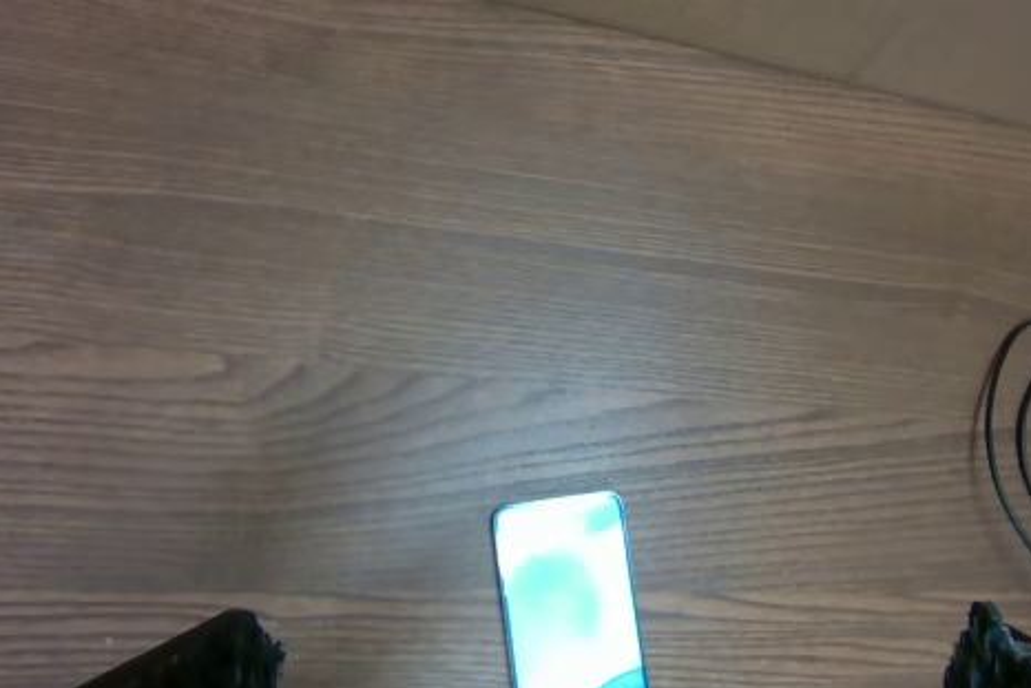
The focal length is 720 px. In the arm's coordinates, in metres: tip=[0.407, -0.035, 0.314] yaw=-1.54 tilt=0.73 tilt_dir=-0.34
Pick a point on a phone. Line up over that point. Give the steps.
Phone: pixel (563, 534)
Spot straight below the gripper: (436, 579)
Error right in the image ≈ 0.069 m
Error up in the image ≈ 0.026 m
Image right, in the arm's axes = (cos(yaw), sin(yaw)) = (cos(-1.54), sin(-1.54)) = (0.031, -1.000)
Image up, in the arm's axes = (-sin(yaw), cos(yaw)) = (1.000, 0.031)
Move = error right × image right + error up × image up = 0.069 × (0.031, -1.000) + 0.026 × (1.000, 0.031) = (0.028, -0.068) m
New position = tip + move = (0.407, -0.035) + (0.028, -0.068) = (0.435, -0.103) m
Distance to move = √(0.028² + (-0.068)²) = 0.074 m
Lined up to begin with (within 0.02 m)? 0.074 ≥ 0.02, so no
